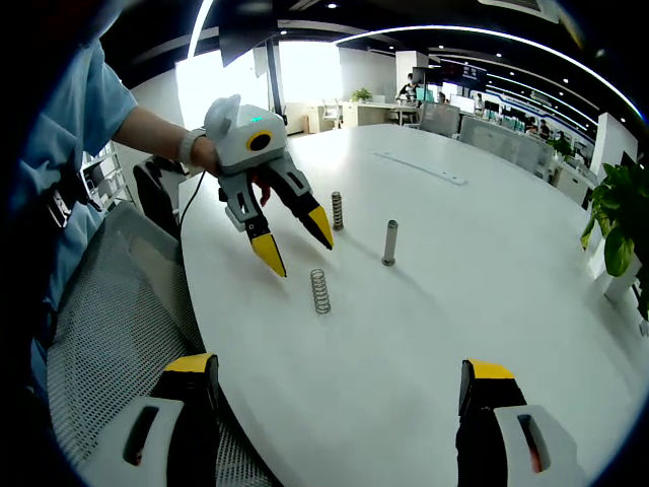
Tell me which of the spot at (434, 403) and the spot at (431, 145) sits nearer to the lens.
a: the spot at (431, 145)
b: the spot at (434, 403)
b: the spot at (434, 403)
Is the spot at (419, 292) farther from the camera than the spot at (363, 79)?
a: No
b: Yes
a: No
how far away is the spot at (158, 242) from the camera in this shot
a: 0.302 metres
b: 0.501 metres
a: 0.302 metres
